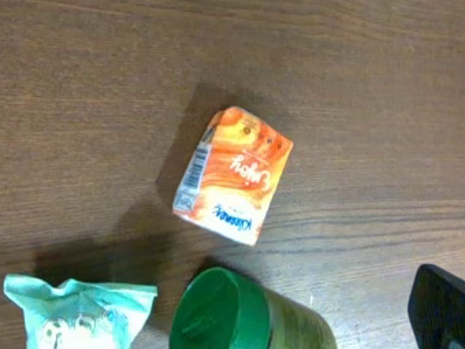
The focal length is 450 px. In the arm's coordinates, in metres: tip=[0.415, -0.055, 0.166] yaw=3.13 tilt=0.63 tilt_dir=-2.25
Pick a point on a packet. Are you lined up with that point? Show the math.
Packet: pixel (229, 182)
Spot straight below the gripper: (65, 200)
Error right in the image: about 0.094 m
Error up in the image: about 0.010 m
Image right, in the arm's axes = (cos(yaw), sin(yaw)) = (cos(3.13), sin(3.13)) = (-1.000, 0.012)
Image up, in the arm's axes = (-sin(yaw), cos(yaw)) = (-0.012, -1.000)
Move = error right * image right + error up * image up = 0.094 * (-1.000, 0.012) + 0.010 * (-0.012, -1.000) = (-0.094, -0.009) m
Target = tip + move = (0.415, -0.055) + (-0.094, -0.009) = (0.321, -0.064) m
Distance to move = sqrt((-0.094)^2 + (-0.009)^2) = 0.094 m
Lined up (within 0.02 m)? 0.094 >= 0.02, so no
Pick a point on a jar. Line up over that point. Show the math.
Jar: pixel (246, 335)
Spot straight below the gripper: (65, 200)
Error right in the image: about 0.085 m
Error up in the image: about -0.067 m
Image right, in the arm's axes = (cos(yaw), sin(yaw)) = (cos(3.13), sin(3.13)) = (-1.000, 0.012)
Image up, in the arm's axes = (-sin(yaw), cos(yaw)) = (-0.012, -1.000)
Move = error right * image right + error up * image up = 0.085 * (-1.000, 0.012) + (-0.067) * (-0.012, -1.000) = (-0.084, 0.068) m
Target = tip + move = (0.415, -0.055) + (-0.084, 0.068) = (0.331, 0.013) m
Distance to move = sqrt((-0.084)^2 + 0.068^2) = 0.108 m
Already lined up (within 0.02 m)? 0.108 >= 0.02, so no
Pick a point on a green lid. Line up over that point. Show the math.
Green lid: pixel (219, 334)
Spot straight below the gripper: (65, 200)
Error right in the image: about 0.075 m
Error up in the image: about -0.069 m
Image right, in the arm's axes = (cos(yaw), sin(yaw)) = (cos(3.13), sin(3.13)) = (-1.000, 0.012)
Image up, in the arm's axes = (-sin(yaw), cos(yaw)) = (-0.012, -1.000)
Move = error right * image right + error up * image up = 0.075 * (-1.000, 0.012) + (-0.069) * (-0.012, -1.000) = (-0.074, 0.070) m
Target = tip + move = (0.415, -0.055) + (-0.074, 0.070) = (0.341, 0.015) m
Distance to move = sqrt((-0.074)^2 + 0.070^2) = 0.102 m
Already lined up (within 0.02 m)? 0.102 >= 0.02, so no
